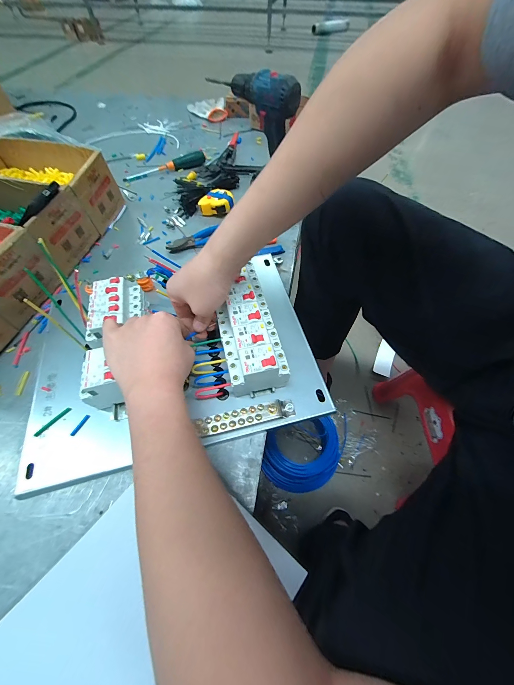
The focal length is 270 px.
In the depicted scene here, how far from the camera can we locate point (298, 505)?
68.6 centimetres

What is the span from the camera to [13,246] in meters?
0.43

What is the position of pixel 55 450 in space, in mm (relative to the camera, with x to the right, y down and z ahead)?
(-259, 140, 348)

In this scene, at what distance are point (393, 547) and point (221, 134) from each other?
113.0 cm

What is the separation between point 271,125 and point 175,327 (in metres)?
0.52

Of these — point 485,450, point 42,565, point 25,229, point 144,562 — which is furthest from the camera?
point 25,229

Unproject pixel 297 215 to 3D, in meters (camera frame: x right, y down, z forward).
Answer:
(0.045, -0.142, 0.301)

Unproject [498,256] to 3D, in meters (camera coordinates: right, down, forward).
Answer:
(0.355, -0.127, 0.396)

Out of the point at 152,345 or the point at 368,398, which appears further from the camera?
the point at 368,398

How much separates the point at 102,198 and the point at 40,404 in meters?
0.45

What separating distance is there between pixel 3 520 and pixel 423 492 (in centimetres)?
49.7

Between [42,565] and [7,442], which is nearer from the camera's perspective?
[42,565]

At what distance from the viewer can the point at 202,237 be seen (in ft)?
1.91

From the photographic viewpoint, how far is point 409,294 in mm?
426

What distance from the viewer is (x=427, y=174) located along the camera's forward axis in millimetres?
1525

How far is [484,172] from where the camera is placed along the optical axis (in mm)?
1439

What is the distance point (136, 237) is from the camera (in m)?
0.60

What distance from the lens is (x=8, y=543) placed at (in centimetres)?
30.8

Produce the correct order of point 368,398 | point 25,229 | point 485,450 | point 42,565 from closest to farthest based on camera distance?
point 42,565, point 485,450, point 25,229, point 368,398

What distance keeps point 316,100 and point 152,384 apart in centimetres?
30.2

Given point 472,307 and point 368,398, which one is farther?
point 368,398

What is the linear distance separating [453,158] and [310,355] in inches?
67.85

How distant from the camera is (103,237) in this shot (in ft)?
1.95
